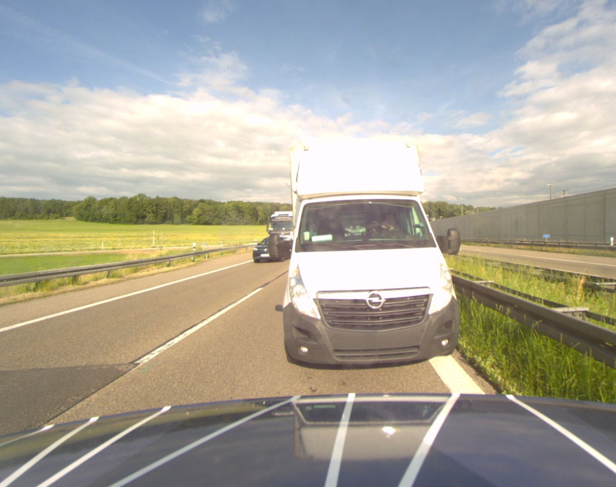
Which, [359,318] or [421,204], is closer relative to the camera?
[359,318]

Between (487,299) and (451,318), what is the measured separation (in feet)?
5.95

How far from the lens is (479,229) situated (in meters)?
53.0

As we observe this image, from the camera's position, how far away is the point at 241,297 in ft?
29.8

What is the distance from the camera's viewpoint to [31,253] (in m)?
51.8

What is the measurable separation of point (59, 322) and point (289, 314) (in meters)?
7.03

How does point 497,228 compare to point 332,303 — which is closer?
point 332,303

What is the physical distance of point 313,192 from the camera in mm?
4315

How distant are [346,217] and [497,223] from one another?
5187cm

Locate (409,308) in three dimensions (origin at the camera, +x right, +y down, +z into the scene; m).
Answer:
(1.00, 0.62, 2.87)

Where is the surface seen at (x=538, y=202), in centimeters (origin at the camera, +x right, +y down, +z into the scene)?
(2969, -525, 3552)

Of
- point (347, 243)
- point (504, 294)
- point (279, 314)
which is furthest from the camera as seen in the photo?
point (504, 294)

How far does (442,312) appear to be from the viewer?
2956mm

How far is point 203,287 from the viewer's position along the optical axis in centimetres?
1167

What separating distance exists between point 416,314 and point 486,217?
5643 cm

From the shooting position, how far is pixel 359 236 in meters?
5.13

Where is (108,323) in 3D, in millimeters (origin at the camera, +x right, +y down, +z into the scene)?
(-4091, 1675, 7226)

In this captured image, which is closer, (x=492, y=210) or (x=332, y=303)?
(x=332, y=303)

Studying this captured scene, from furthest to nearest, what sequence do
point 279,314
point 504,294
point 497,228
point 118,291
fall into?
point 497,228, point 118,291, point 504,294, point 279,314

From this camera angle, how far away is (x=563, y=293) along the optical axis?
492 centimetres

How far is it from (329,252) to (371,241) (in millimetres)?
1678

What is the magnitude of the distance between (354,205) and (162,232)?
67004 mm

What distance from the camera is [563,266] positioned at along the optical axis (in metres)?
14.2
